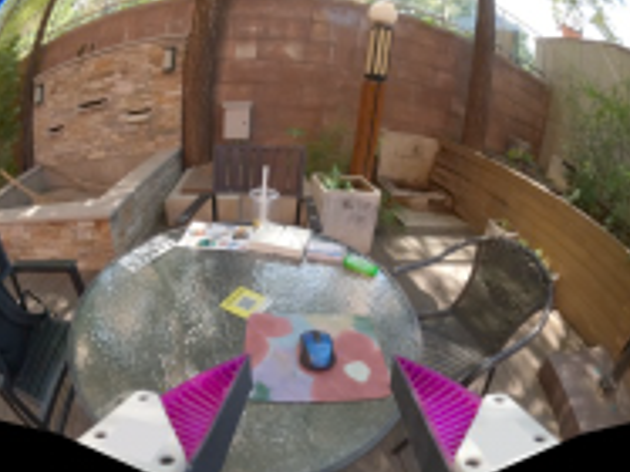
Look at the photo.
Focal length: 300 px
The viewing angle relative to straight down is 62°.
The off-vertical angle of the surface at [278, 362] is 89°.
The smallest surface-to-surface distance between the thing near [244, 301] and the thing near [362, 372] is 1.8 cm.
